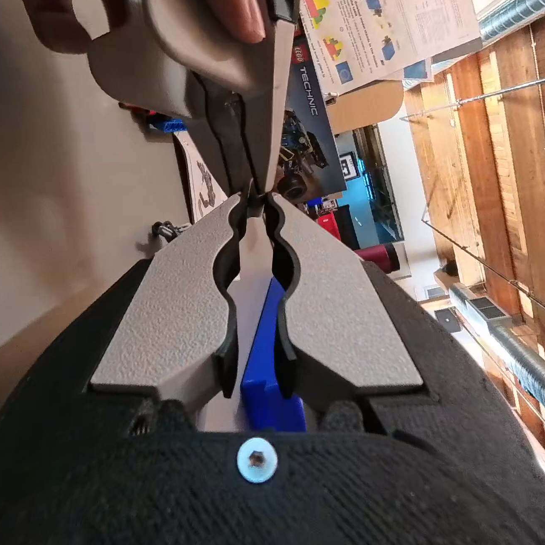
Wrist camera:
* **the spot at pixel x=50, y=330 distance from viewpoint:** 13 cm
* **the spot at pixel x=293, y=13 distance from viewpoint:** 11 cm
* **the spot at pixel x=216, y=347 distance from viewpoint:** 7 cm
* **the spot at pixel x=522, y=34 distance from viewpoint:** 354 cm
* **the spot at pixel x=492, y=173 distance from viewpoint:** 501 cm
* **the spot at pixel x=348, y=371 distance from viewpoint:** 7 cm
